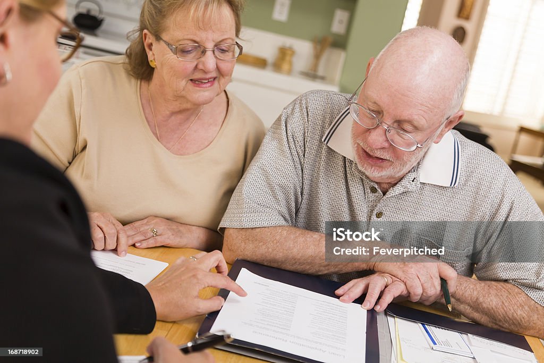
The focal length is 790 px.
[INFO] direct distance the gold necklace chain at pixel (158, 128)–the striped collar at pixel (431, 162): 2 ft
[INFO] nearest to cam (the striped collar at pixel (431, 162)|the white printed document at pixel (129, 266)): the white printed document
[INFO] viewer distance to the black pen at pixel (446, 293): 5 ft
